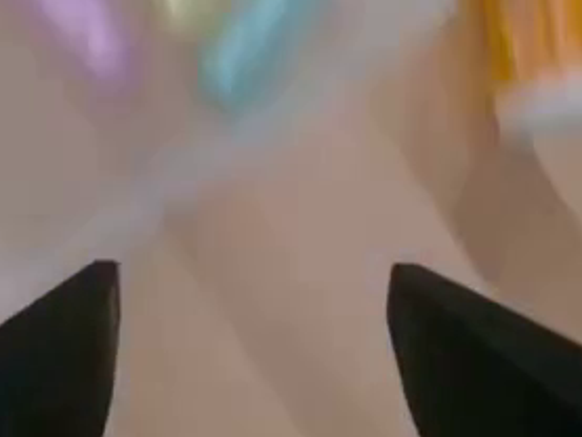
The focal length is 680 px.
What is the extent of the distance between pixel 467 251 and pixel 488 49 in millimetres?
80

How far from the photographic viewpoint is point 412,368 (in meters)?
0.104

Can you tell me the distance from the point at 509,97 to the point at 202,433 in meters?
0.169

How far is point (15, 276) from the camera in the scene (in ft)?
0.771

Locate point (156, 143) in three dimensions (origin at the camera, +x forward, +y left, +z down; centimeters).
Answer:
(24.7, 5.0, -2.7)

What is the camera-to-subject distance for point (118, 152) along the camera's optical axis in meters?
0.243

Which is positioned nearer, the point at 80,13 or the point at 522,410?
the point at 522,410

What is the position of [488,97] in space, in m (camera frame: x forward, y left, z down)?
(0.284, -0.077, -0.048)

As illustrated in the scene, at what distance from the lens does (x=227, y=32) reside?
0.826 ft

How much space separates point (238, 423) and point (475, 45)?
17.4cm

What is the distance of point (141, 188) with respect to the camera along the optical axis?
246 mm

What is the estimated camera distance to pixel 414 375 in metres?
0.103

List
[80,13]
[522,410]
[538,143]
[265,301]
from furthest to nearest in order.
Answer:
[538,143], [265,301], [80,13], [522,410]

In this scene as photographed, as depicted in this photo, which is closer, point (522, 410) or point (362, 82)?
point (522, 410)

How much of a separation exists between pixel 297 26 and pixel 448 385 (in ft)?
0.629

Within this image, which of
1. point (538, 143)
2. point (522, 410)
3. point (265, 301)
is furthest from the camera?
point (538, 143)

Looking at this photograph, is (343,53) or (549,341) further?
(343,53)

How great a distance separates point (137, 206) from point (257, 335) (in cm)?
6.7

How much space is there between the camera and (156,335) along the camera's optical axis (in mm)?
251

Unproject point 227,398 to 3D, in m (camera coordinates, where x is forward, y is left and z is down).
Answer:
(0.260, 0.025, 0.068)

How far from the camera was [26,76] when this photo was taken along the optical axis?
0.760ft

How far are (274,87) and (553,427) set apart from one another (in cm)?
20.0

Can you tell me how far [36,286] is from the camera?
0.237m
